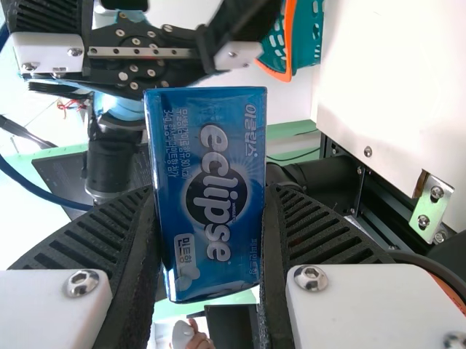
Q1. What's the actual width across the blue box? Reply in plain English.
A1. Around 1.4 inches across.

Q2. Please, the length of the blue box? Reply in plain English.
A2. My estimate is 2.9 inches.

